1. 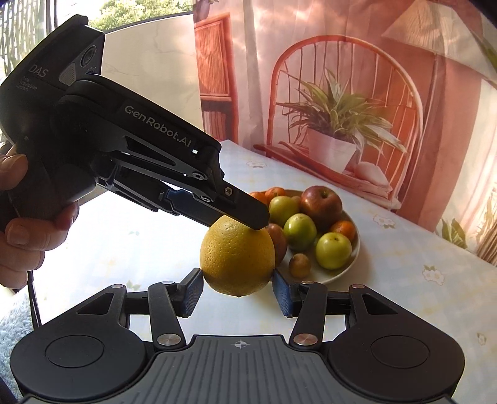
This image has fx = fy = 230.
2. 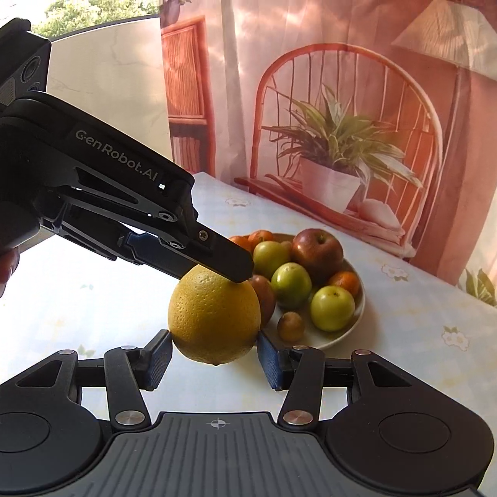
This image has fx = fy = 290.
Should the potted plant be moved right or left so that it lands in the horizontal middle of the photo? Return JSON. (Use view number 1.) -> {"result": "left"}
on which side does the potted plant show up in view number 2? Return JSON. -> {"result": "right"}
